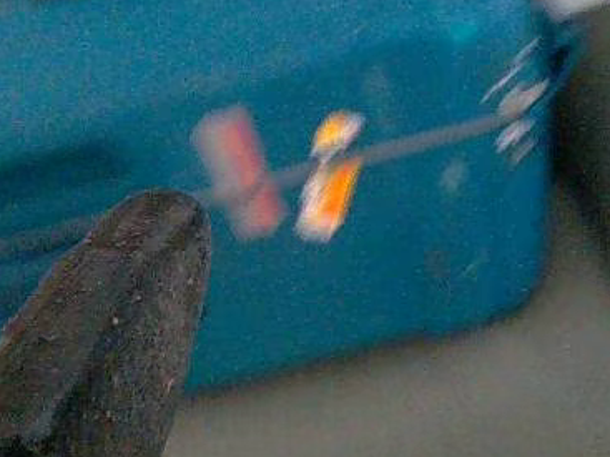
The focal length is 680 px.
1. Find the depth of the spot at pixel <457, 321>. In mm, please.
Approximately 461 mm.
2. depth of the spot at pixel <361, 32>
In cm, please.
Approximately 33 cm.
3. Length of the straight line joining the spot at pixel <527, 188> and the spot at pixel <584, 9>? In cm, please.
Approximately 24 cm.
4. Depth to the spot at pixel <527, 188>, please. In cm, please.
Approximately 40 cm.
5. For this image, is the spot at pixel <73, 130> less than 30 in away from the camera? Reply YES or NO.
YES.
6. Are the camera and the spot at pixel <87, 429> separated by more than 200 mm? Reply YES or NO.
NO.
